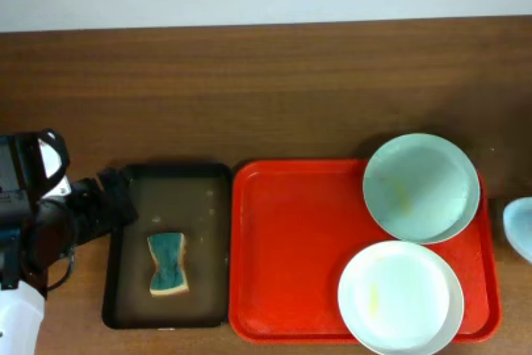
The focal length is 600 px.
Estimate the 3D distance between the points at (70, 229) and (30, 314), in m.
0.146
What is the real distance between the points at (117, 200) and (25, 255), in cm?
19.8
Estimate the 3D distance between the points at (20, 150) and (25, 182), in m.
0.029
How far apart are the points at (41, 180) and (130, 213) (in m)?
0.130
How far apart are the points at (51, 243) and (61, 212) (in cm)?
8.5
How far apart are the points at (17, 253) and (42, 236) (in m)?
0.036
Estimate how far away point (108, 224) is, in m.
0.652
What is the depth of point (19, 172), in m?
0.531
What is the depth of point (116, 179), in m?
0.671
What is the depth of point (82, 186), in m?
0.645
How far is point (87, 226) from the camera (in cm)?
65.2
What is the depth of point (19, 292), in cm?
45.7
